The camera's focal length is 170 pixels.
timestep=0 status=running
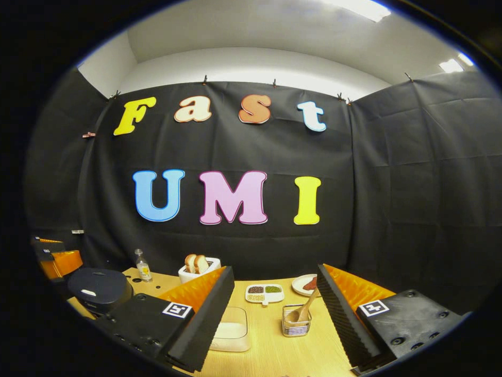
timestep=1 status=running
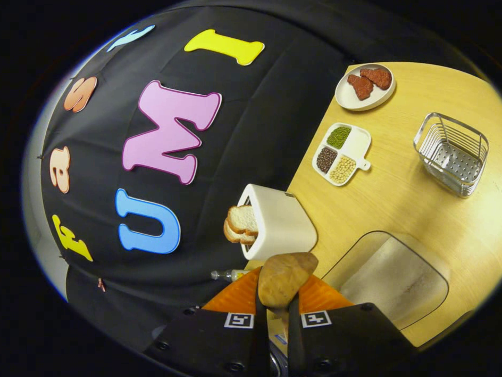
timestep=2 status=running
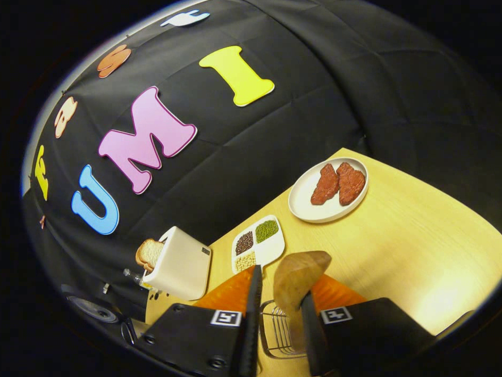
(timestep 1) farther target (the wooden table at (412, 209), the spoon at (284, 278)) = The wooden table
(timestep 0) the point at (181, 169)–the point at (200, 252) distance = 50.5 cm
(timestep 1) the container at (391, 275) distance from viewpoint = 17.1 cm
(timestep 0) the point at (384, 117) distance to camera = 91.0 cm
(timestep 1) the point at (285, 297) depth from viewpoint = 8.2 cm
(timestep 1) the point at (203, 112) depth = 50.5 cm
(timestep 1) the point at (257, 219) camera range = 36.3 cm
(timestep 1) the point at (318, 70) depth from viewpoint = 51.0 cm
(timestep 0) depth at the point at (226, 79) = 111.0 cm
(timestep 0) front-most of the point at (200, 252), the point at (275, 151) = The point at (200, 252)
